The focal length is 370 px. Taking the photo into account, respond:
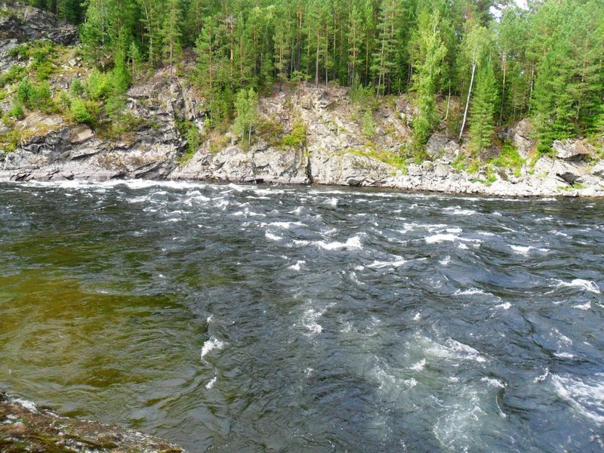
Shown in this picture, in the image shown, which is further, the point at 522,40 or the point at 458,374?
the point at 522,40

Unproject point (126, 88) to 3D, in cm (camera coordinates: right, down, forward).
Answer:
(-3240, -2543, 6869)

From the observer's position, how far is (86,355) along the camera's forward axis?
12.2 m

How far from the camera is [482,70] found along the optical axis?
61750 millimetres

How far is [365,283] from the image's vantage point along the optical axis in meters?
19.3

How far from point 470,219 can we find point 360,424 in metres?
28.6

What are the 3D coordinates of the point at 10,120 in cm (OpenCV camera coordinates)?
(-4756, -1733, 6081)

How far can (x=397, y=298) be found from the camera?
57.9 ft

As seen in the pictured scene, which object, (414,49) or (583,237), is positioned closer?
(583,237)

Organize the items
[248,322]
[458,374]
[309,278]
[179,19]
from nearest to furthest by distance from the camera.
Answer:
[458,374] → [248,322] → [309,278] → [179,19]

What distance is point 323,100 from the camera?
7050 cm

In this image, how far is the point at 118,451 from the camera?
5902 mm

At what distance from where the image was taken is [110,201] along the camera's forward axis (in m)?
40.0

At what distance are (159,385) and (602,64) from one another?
72.3 metres

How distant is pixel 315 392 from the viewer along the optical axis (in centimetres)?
1120

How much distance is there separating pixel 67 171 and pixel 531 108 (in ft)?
245

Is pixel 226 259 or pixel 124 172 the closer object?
pixel 226 259

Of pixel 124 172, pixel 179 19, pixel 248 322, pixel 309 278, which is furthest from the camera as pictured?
pixel 179 19

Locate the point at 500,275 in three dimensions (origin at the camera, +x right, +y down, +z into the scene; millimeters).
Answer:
(11100, 2770, 20844)

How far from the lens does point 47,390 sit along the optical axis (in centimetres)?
1047

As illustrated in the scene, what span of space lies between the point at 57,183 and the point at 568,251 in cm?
5898

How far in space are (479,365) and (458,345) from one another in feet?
4.01

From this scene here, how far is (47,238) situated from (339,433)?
2493 cm
